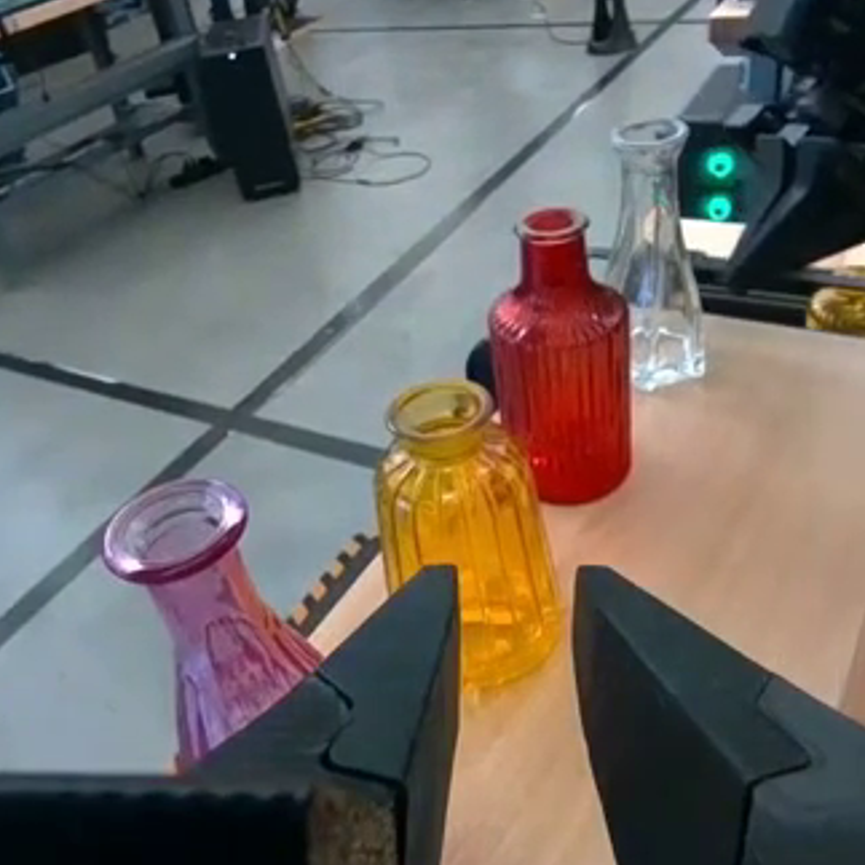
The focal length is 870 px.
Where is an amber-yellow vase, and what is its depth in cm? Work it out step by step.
Position in the image: (456, 496)
Edge pixels: (383, 552), (540, 516)
Size in the image = √((540 - 383)² + (552 - 516)²) = 161 px
Real size ≈ 5.6 cm
Depth = focal length · real size / size in the image = 870 · 5.6 / 161 = 30.3 cm
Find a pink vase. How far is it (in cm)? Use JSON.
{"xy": [170, 539], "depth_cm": 20.1}
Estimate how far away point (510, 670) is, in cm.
32.2
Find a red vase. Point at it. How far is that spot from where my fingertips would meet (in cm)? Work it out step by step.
Where the fingertips would meet: at (528, 607), depth ≈ 11.0 cm
Red vase: at (558, 317), depth ≈ 34.9 cm
Forward = object depth - fingertip depth = 34.9 - 11.0 = 23.9 cm
Right of the fingertips ≈ 3.4 cm
Down from the fingertips ≈ -7.5 cm
Distance = √(forward² + right² + down²) = √(23.9² + 3.4² + (-7.5)²) = 25.3 cm
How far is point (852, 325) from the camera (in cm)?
61.6
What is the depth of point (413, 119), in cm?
426.4
